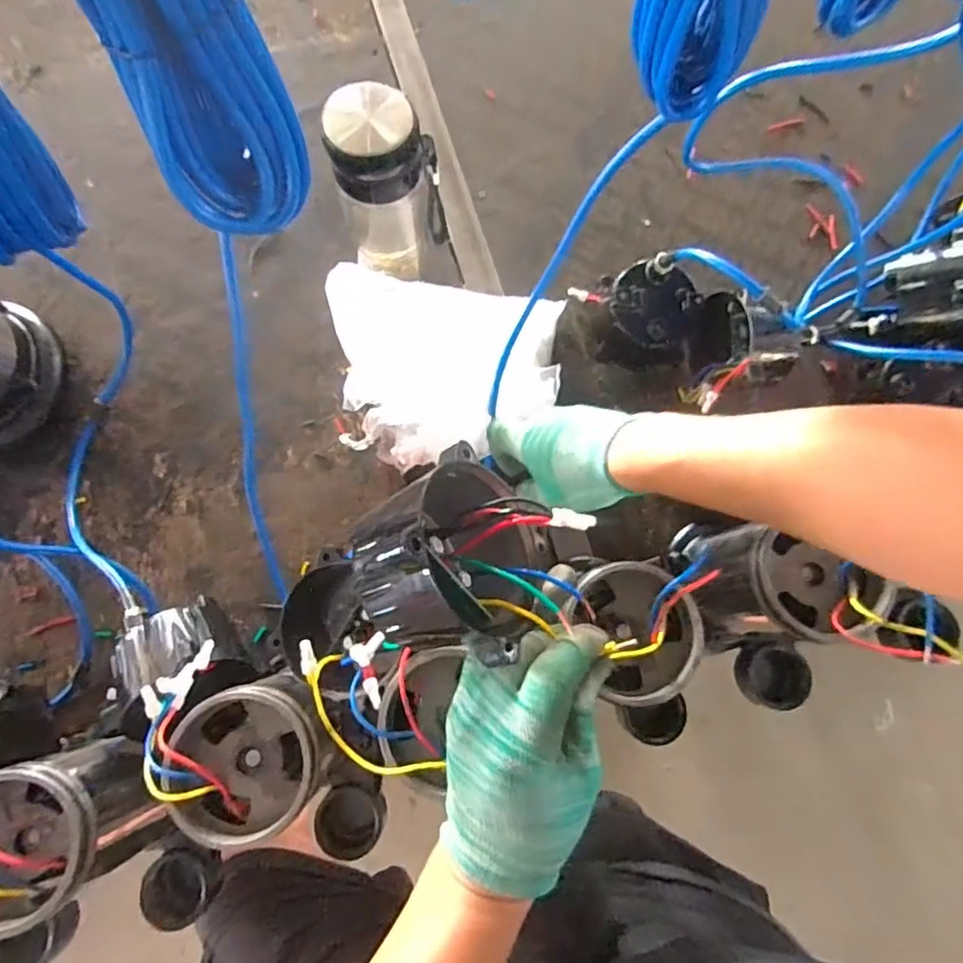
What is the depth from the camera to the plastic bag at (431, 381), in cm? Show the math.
Edges: (326, 302), (565, 303)
Real span across the view ≈ 23.2 cm
Apparent span = √((565 − 326)² + (303 − 302)²) = 239 px
Focal length ≈ 590 px
Depth = focal length × real span / apparent span = 590 × 23.2 / 239 = 57.3 cm
